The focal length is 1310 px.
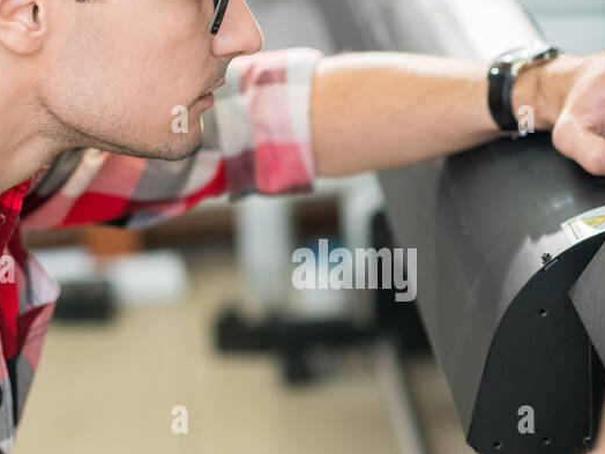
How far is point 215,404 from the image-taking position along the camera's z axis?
2535 mm

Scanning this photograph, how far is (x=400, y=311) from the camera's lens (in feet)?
7.65

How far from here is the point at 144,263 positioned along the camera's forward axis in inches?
115

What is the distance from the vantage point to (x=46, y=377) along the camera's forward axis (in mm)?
2648

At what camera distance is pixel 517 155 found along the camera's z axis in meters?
1.05

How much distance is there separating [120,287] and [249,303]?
1.04 feet

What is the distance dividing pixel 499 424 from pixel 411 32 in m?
0.56

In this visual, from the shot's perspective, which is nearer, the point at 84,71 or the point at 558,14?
the point at 84,71

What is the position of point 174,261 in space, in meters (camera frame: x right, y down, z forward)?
(-0.28, 0.08, 2.94)

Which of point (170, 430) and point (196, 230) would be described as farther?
point (196, 230)

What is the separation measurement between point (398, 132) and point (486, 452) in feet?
1.15

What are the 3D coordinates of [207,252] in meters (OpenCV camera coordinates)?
(-0.22, 0.06, 3.09)

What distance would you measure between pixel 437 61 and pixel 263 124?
192 millimetres

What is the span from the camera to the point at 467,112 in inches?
43.4

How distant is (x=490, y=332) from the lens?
35.7 inches

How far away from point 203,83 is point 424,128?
8.6 inches

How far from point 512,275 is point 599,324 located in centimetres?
11

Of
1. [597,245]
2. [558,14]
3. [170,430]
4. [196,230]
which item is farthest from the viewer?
[196,230]

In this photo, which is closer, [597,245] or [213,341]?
[597,245]

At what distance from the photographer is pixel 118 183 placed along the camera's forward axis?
1.30 metres

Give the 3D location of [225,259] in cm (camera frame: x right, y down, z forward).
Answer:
(-18, 8, 307)

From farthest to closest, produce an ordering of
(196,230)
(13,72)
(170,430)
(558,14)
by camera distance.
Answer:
1. (196,230)
2. (170,430)
3. (558,14)
4. (13,72)

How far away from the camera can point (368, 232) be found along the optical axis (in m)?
2.07
